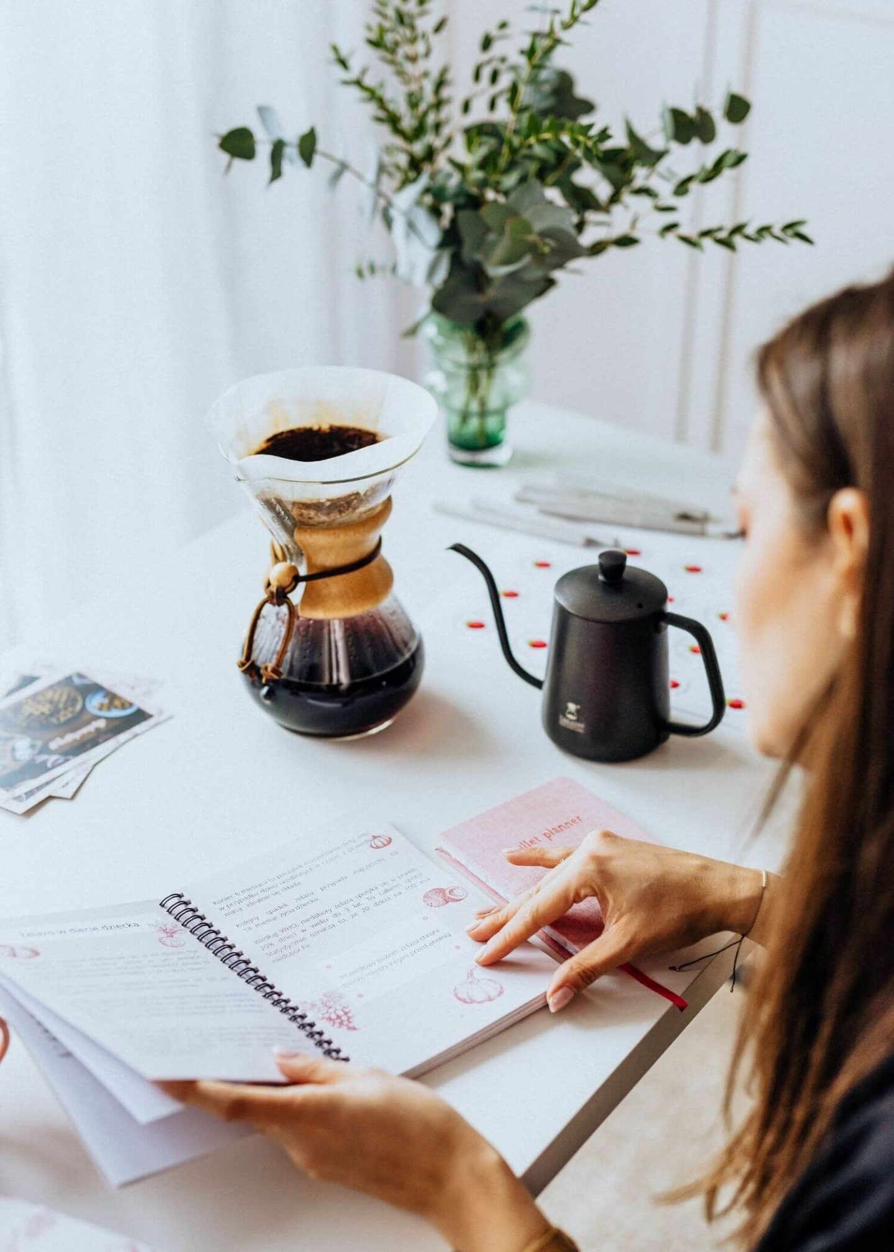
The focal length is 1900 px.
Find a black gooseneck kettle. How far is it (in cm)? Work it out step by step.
Position in the image: (609, 661)
Edge pixels: (461, 543), (661, 741)
Span in the image = sqrt((661 - 461)**2 + (741 - 543)**2) = 281 px
Real span ~ 16.2 cm
Depth = focal length * real span / span in the image = 1900 * 16.2 / 281 = 109.5 cm
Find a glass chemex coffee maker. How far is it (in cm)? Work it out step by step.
Position in the image: (326, 541)
Edge pixels: (318, 368), (336, 736)
Span in the image = sqrt((336 - 318)**2 + (736 - 368)**2) = 368 px
Real span ~ 21.4 cm
Depth = focal length * real span / span in the image = 1900 * 21.4 / 368 = 110.5 cm
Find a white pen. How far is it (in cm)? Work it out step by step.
Position in the image: (619, 511)
Edge pixels: (516, 494), (729, 528)
Span in the image = sqrt((729 - 516)**2 + (528 - 494)**2) = 216 px
Real span ~ 15.4 cm
Depth = focal length * real span / span in the image = 1900 * 15.4 / 216 = 135.5 cm
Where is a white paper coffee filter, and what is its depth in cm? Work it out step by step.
Position in the image: (321, 408)
Edge pixels: (210, 426), (436, 413)
Span in the image = sqrt((436 - 210)**2 + (426 - 413)**2) = 226 px
Real span ~ 13.5 cm
Depth = focal length * real span / span in the image = 1900 * 13.5 / 226 = 113.5 cm
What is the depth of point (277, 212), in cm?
169.4
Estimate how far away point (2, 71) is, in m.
1.376
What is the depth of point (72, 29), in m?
1.420
